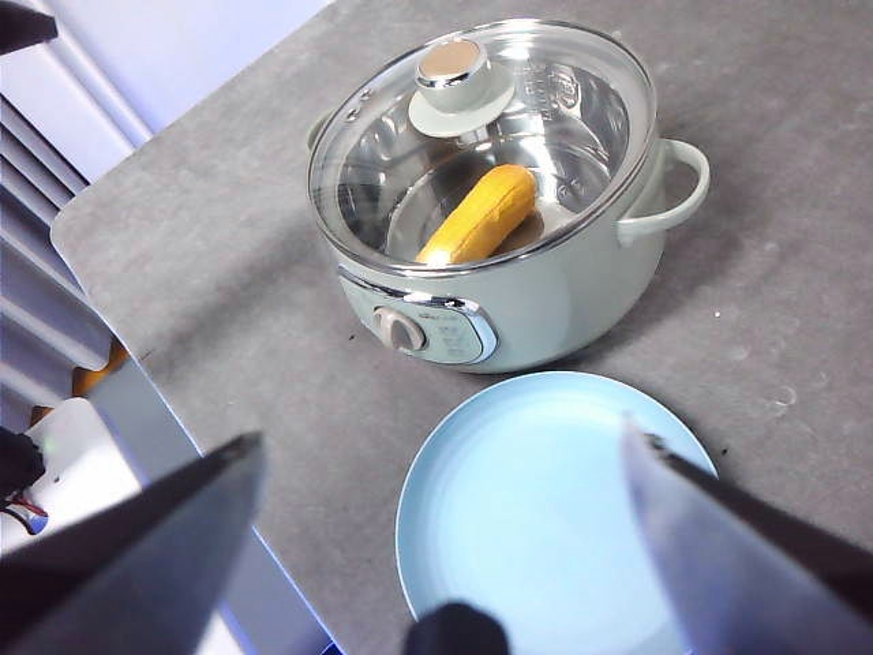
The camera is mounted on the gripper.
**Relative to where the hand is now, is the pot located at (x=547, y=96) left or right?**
right

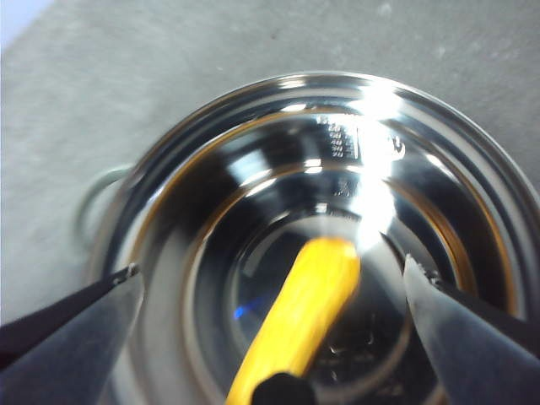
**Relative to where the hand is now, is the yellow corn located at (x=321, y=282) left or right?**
right

